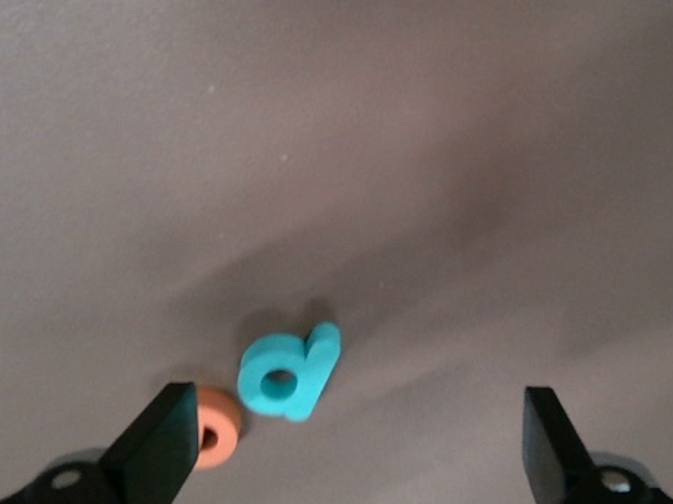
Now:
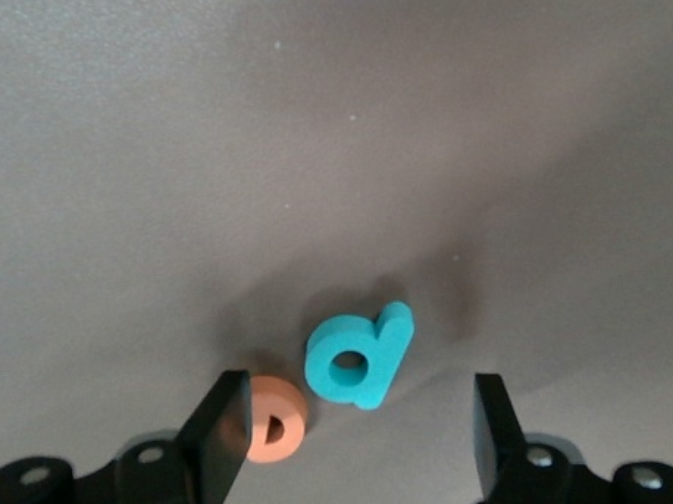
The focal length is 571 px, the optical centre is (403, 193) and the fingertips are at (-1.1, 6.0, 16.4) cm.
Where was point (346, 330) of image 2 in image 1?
[277, 349]
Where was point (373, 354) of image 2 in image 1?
[302, 372]
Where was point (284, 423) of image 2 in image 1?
[218, 433]
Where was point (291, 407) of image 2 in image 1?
[225, 419]
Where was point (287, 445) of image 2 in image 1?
[221, 453]
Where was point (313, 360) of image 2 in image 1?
[246, 376]
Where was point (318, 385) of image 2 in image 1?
[250, 399]
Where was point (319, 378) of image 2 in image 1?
[251, 393]
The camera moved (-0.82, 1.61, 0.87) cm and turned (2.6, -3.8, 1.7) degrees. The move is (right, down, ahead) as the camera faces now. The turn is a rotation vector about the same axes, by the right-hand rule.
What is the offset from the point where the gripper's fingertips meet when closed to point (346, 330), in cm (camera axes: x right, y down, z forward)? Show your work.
Same point in image 1: (277, 349)
Lens distortion: small
Without the rotation = (277, 349) rotated by (-2.6, 3.8, -1.7) degrees = (320, 378)
Parallax in y = 378 - 330 = 48 px
Pixels from centre = 378 - 193 = 185 px
Depth = (focal length × move down - pixels from centre × move ahead) / parallax = (571 × 1.61 - 185 × 0.87) / 48 = (919.31 - 160.95) / 48 = 758.36 / 48 = 15.8 cm
Right of the camera = (x - centre x) × depth / focal length = (346 - 403) × 15.8 / 571 = -1.6 cm
Down from the camera = (y - centre y) × depth / focal length = (330 - 193) × 15.8 / 571 = 3.8 cm
From the fingertips = (right, down, depth) - fingertips = (-1.6, 3.8, 15.8) - (-1.1, 6.0, 16.4) = (-0.5, -2.2, -0.6) cm
Between the fingers? no
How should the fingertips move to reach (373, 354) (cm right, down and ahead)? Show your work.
Same point in image 1: (302, 372)
Lens distortion: small
Without the rotation = (302, 372) rotated by (-2.6, 3.8, -1.7) degrees = (345, 401)
Parallax in y = 401 - 354 = 47 px
Pixels from centre = 401 - 193 = 208 px
Depth = (focal length × move down - pixels from centre × move ahead) / parallax = (571 × 1.61 - 208 × 0.87) / 47 = (919.31 - 180.96) / 47 = 738.35 / 47 = 15.7 cm
Right of the camera = (x - centre x) × depth / focal length = (373 - 403) × 15.7 / 571 = -0.8 cm
Down from the camera = (y - centre y) × depth / focal length = (354 - 193) × 15.7 / 571 = 4.4 cm
From the fingertips = (right, down, depth) - fingertips = (-0.8, 4.4, 15.7) - (-1.1, 6.0, 16.4) = (0.3, -1.6, -0.7) cm
Between the fingers? maybe
